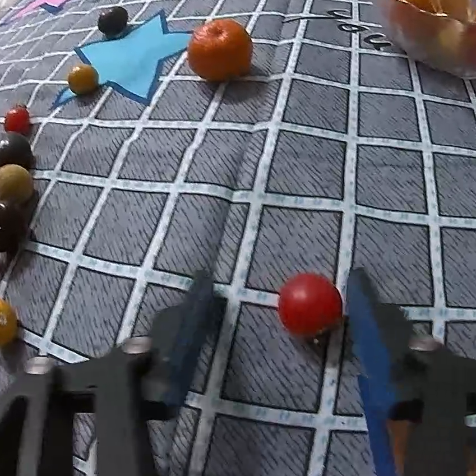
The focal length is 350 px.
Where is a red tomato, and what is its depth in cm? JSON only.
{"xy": [310, 304], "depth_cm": 10.7}
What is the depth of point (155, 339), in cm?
8.1
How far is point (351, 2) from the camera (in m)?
0.264
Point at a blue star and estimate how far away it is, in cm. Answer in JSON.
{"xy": [129, 63], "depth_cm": 22.2}
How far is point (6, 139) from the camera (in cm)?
15.8
